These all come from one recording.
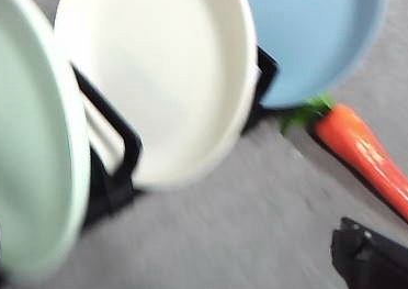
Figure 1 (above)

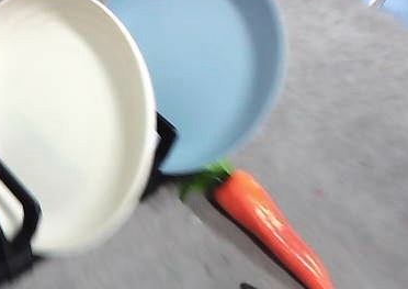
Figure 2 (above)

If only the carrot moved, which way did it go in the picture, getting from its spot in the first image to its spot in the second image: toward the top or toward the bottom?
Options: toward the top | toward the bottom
toward the bottom
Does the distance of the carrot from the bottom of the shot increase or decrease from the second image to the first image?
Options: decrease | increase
increase
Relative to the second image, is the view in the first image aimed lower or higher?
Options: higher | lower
lower
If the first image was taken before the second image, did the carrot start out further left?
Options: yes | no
no
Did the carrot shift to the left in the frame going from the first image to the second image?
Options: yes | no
yes
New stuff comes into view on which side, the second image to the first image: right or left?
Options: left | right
left
